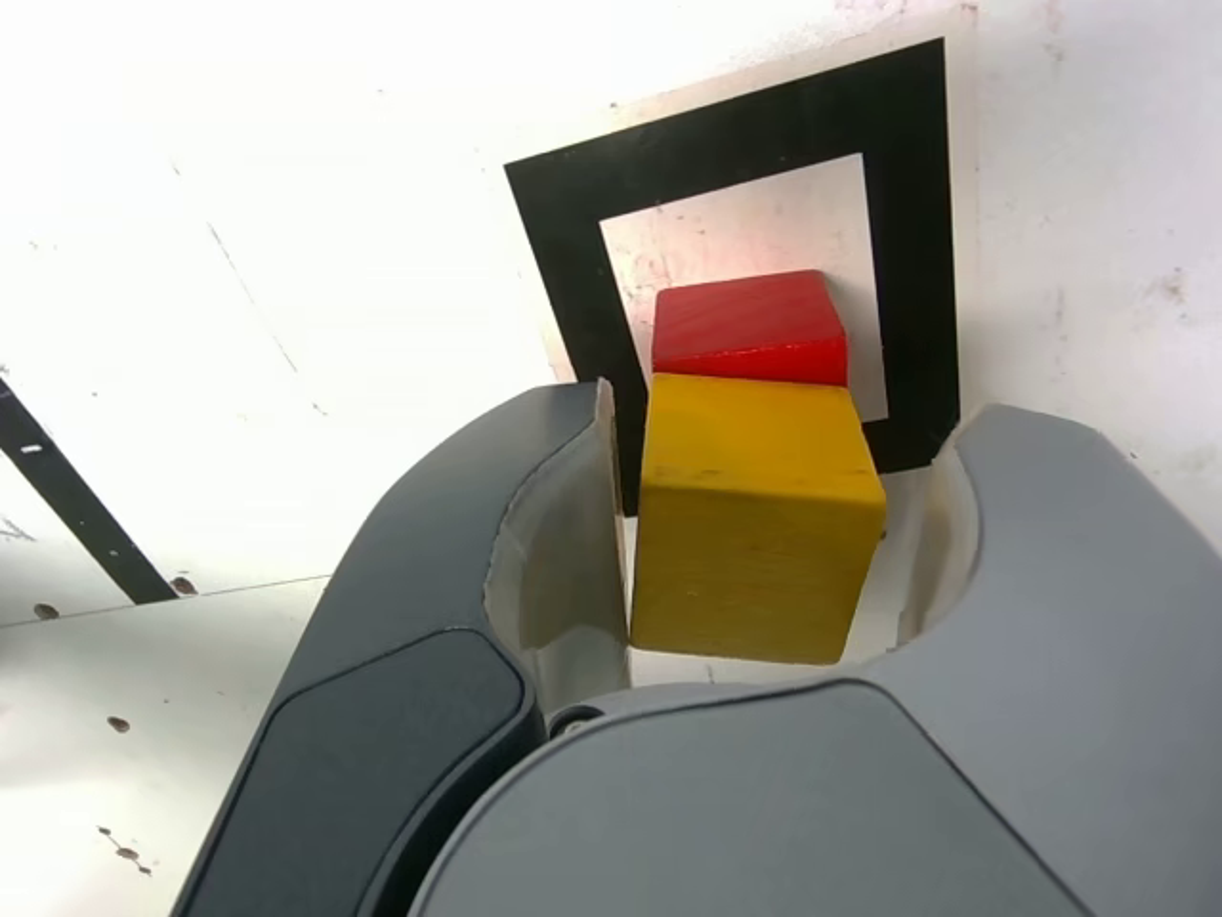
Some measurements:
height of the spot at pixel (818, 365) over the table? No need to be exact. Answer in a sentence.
It's 41 mm up.
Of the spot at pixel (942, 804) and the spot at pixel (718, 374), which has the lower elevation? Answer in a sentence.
It's the spot at pixel (718, 374).
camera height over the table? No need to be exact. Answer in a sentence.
The camera is at 180 mm.
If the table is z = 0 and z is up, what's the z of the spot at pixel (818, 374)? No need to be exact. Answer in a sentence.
It's 42 mm up.
